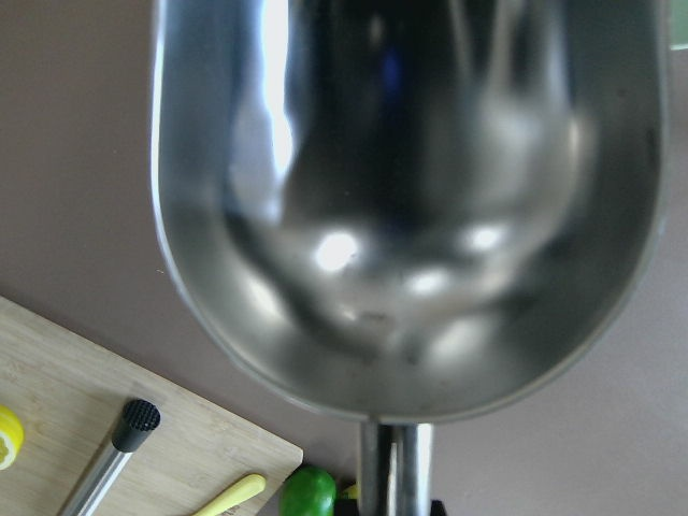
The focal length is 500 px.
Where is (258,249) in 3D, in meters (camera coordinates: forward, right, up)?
(0.146, -0.025, 0.002)

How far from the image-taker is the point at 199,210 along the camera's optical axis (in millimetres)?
144

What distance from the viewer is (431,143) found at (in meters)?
0.15

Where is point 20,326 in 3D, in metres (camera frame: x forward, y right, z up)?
(0.397, -0.260, -0.056)

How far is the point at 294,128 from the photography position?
15.5cm

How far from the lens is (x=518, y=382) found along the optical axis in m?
0.12

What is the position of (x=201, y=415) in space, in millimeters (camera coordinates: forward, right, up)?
(440, -127, -141)

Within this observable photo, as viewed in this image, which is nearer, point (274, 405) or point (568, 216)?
point (568, 216)

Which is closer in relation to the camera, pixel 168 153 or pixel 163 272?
pixel 168 153

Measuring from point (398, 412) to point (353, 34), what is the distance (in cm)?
10.8

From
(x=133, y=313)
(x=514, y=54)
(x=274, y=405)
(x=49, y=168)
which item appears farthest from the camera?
(x=274, y=405)

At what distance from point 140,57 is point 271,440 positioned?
339mm

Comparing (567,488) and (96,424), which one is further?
(567,488)

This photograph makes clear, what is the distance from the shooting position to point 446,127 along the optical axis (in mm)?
152

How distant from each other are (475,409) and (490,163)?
7.2 cm

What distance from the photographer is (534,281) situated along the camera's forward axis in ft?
0.47

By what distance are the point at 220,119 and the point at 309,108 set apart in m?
0.03

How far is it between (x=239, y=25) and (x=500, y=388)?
0.13 meters

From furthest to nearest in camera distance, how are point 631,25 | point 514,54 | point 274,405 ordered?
point 274,405 → point 514,54 → point 631,25

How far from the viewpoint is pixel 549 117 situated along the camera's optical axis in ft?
0.47

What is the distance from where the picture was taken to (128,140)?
35.8 centimetres

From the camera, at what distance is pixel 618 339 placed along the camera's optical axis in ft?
1.45

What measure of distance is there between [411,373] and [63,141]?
0.34 m
